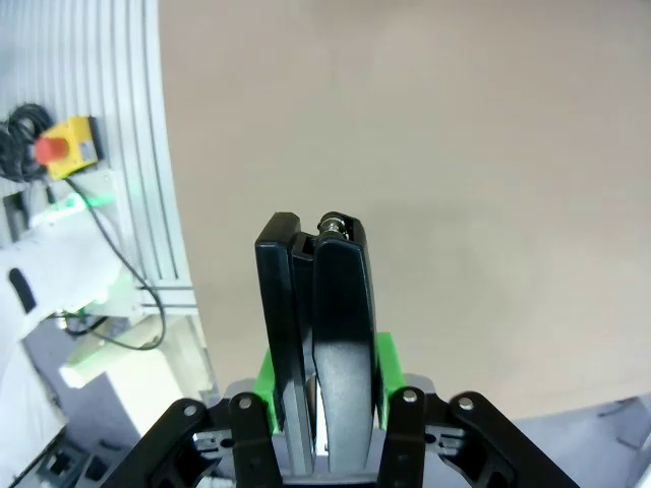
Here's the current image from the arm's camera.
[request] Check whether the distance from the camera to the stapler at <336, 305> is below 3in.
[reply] no
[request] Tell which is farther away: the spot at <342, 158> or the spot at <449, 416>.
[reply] the spot at <342, 158>
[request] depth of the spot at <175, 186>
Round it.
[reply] 13in
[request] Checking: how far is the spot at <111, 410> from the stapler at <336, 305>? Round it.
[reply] 85in
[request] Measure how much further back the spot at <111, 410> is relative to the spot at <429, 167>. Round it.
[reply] 55in
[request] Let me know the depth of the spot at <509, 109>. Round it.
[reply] 11in
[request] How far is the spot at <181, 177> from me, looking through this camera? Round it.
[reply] 13in
